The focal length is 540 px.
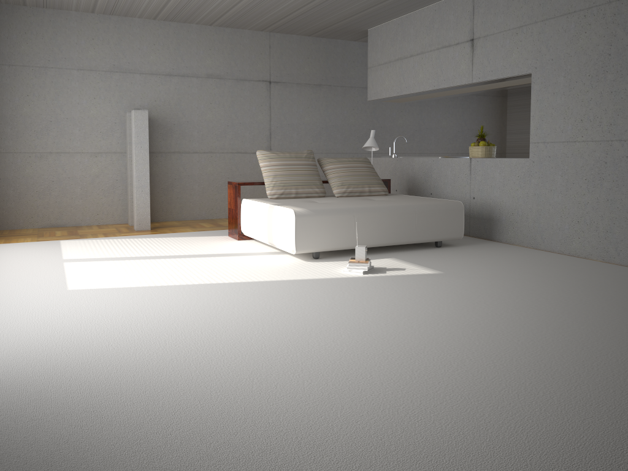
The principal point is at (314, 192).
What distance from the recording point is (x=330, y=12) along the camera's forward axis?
26.1ft

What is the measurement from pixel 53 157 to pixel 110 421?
6.63 m

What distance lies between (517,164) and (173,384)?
4981mm

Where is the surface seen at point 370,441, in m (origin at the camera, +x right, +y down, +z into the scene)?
(0.21, 0.91, 1.98)

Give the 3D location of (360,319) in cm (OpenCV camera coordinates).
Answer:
(29, 81, 345)

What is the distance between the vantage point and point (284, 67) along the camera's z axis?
9.39 m

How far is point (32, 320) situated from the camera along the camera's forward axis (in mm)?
3441

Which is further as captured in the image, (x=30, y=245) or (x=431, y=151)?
(x=431, y=151)

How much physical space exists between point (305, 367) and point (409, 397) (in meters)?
0.57

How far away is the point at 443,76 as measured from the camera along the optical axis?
7.39 metres

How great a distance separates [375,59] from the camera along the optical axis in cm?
889

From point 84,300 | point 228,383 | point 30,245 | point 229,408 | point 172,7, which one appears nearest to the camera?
point 229,408

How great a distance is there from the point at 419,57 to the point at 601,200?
3.47m

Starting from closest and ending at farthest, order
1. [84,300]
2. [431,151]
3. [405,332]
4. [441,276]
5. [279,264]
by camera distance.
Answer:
1. [405,332]
2. [84,300]
3. [441,276]
4. [279,264]
5. [431,151]

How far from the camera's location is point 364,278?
4606 mm

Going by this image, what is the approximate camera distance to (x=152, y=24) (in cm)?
838

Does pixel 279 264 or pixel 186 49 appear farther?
pixel 186 49

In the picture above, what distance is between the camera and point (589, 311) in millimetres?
3637

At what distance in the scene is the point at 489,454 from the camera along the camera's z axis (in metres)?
1.89

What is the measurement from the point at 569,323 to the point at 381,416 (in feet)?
5.86

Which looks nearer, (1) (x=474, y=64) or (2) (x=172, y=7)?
(1) (x=474, y=64)

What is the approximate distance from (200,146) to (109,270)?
413 centimetres

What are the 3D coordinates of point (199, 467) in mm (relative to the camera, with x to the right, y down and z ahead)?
(-385, 922, 1815)
